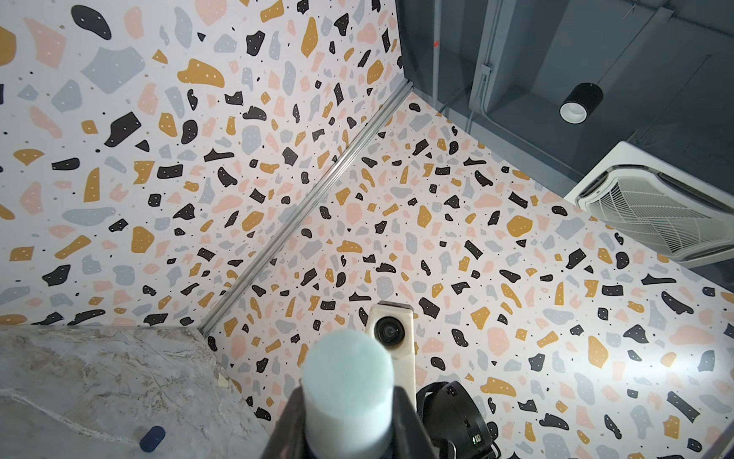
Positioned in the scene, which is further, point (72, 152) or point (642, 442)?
point (642, 442)

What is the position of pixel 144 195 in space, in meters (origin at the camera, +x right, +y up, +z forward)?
(-0.399, 0.056, 0.490)

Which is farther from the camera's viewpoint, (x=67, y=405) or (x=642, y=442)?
(x=642, y=442)

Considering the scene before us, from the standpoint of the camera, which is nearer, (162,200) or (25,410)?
(25,410)

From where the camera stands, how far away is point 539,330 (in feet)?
2.29

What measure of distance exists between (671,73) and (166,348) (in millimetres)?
3017

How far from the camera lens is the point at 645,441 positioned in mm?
597

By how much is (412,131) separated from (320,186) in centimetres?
32.4

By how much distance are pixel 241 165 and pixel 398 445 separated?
640mm

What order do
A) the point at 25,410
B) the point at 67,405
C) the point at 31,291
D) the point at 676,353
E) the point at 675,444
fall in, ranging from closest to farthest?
the point at 25,410 → the point at 67,405 → the point at 31,291 → the point at 675,444 → the point at 676,353

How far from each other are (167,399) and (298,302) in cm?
36.2

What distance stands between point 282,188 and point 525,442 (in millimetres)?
806

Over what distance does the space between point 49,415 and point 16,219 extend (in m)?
0.26

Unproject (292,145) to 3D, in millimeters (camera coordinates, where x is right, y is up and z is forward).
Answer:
(-187, 189, 700)

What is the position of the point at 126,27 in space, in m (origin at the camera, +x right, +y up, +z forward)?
(-0.312, 0.244, 0.365)

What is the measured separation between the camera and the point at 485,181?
0.83m

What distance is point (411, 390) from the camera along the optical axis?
0.19 m

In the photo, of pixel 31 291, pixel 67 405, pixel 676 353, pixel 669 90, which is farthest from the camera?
pixel 669 90

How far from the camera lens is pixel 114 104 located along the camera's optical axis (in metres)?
0.39

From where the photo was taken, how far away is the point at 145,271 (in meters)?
0.57

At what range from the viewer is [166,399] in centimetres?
51.1

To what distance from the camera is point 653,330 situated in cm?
65.7

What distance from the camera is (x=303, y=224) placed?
868 millimetres
